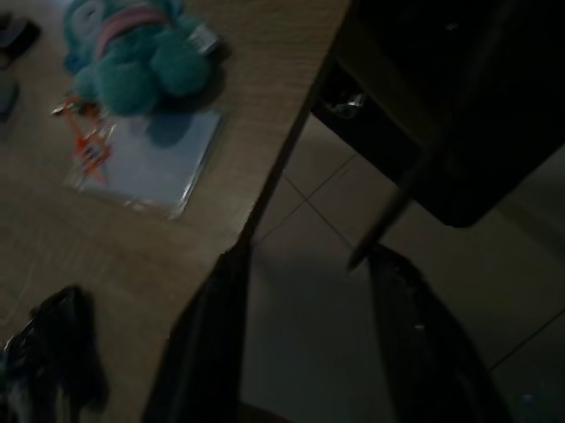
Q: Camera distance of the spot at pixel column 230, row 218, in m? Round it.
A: approximately 0.18 m
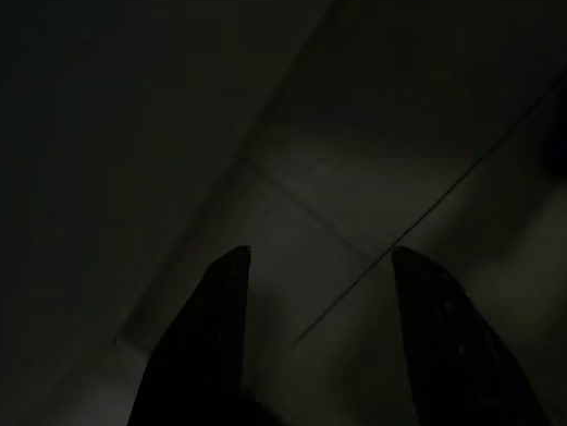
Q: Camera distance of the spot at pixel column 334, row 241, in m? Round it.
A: approximately 0.58 m
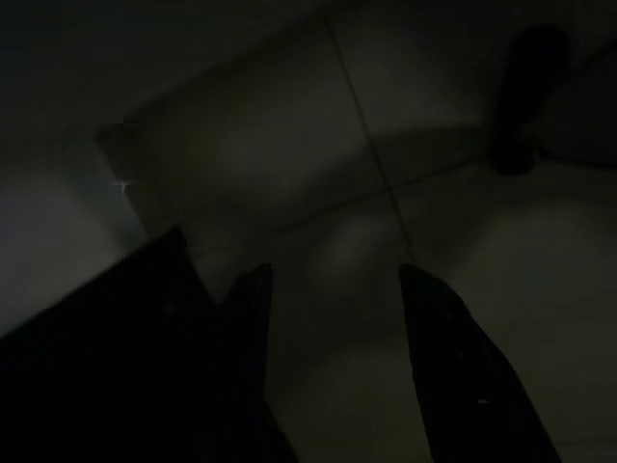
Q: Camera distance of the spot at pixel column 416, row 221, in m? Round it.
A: approximately 0.60 m
